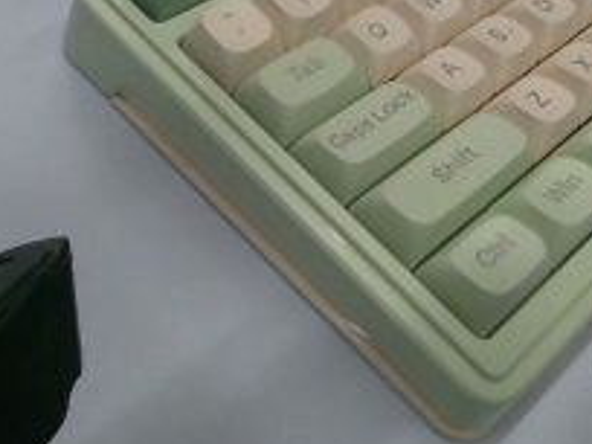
Question: Does the spot at pixel (137, 82) sit beyond the 10 cm mark from the camera?
Answer: yes

Question: What's nearer the camera in this picture, the spot at pixel (39, 178) or the spot at pixel (459, 172)? Tell me briefly.
Answer: That would be the spot at pixel (459, 172).

Question: Depth to the spot at pixel (172, 245), please. Tell me briefly.
Answer: It's about 15.0 cm away.

Question: What depth would a depth sensor at the camera report for the keyboard @ (474, 71)? Tell me briefly.
Answer: 14.8 cm.

Question: The spot at pixel (457, 74) — depth? Tell me briefly.
Answer: That's 14.6 cm.

